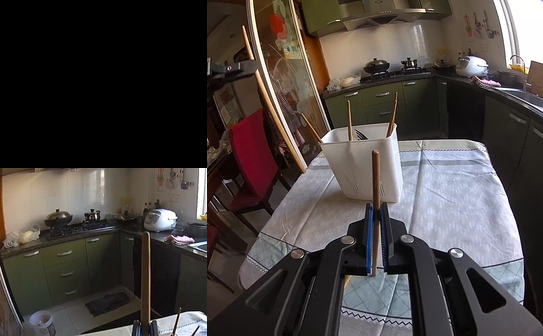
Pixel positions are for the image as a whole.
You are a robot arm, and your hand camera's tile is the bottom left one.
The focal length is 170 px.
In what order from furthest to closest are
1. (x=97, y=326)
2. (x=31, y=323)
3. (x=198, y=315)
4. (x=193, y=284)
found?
(x=97, y=326)
(x=31, y=323)
(x=193, y=284)
(x=198, y=315)

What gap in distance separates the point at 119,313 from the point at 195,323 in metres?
1.253

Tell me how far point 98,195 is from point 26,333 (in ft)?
6.119

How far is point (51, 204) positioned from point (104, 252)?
0.928 m

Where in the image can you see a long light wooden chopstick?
(145, 283)

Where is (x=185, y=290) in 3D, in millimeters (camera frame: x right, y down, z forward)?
(592, 267, 1118)

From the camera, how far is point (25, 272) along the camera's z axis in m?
1.575

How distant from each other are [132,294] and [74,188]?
1529mm

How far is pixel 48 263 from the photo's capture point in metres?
1.664

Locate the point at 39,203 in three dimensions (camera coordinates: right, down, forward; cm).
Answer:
(-80.3, -61.9, 197.3)

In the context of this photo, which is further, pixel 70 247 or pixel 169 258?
pixel 70 247

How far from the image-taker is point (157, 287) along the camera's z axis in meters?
1.441

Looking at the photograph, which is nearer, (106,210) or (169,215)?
(169,215)

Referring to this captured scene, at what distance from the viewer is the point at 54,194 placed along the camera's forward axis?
202.6 cm

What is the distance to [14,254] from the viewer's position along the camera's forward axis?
1.490 metres

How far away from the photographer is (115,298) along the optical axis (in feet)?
6.298

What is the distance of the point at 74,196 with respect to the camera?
2.131m

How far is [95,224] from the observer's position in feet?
6.597
